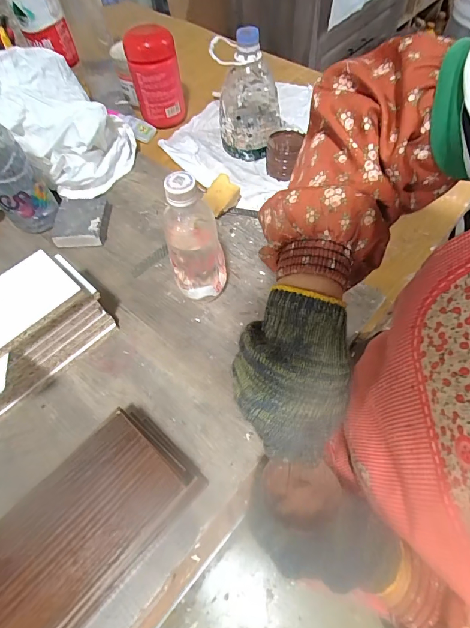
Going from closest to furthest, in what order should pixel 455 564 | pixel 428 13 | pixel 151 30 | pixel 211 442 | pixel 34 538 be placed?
1. pixel 455 564
2. pixel 34 538
3. pixel 211 442
4. pixel 151 30
5. pixel 428 13

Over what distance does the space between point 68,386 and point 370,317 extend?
365 millimetres

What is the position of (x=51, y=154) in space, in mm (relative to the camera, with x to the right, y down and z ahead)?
(-281, -244, 547)

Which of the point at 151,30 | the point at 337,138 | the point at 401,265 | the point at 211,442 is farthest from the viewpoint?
the point at 151,30

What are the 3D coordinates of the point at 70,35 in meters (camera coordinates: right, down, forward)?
(-0.326, -0.551, 0.706)

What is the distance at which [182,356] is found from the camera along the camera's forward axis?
0.423 m

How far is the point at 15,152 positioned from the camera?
0.455m

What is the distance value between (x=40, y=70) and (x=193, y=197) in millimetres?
480

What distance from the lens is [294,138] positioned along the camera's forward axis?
57.0 centimetres

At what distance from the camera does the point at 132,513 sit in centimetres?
28.8

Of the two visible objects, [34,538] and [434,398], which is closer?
[434,398]

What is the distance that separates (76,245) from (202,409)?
1.006 ft

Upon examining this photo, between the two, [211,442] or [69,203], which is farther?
[69,203]

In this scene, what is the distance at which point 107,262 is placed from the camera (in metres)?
0.503

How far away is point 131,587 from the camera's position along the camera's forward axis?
1.011ft

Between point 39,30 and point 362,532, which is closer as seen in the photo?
point 362,532

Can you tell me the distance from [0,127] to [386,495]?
0.561 metres

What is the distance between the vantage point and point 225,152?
61.8 cm

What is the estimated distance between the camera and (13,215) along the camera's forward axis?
50.6 cm

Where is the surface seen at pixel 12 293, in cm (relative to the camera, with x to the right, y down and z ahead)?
(-23.8, -2.1, 38.2)

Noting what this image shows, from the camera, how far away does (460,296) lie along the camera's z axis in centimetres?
21.5

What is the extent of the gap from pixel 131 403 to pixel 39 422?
100 mm

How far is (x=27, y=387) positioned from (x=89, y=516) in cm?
17.4
